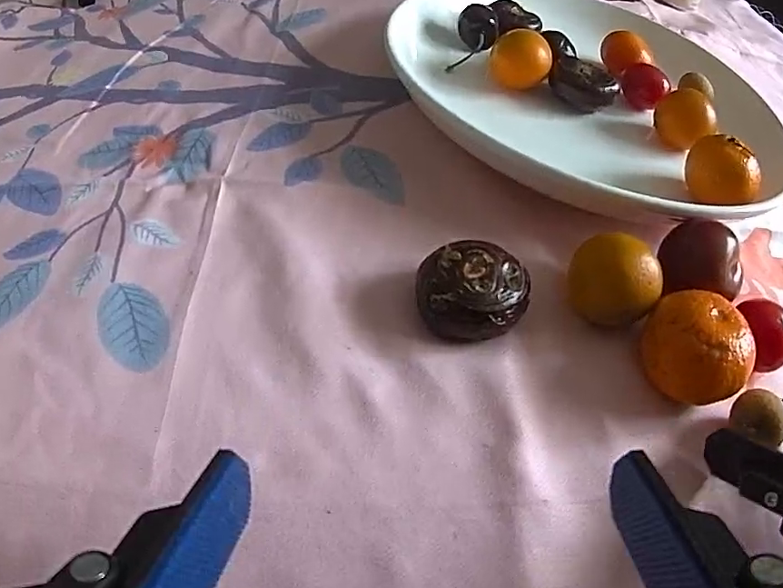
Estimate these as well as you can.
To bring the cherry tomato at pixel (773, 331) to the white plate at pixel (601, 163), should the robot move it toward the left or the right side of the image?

left

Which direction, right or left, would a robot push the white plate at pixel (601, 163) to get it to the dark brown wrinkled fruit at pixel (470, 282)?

left

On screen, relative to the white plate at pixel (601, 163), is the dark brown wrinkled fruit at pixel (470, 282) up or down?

down

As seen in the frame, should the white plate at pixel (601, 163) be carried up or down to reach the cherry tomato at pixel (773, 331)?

down

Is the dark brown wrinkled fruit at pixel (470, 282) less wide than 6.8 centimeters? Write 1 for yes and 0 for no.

1

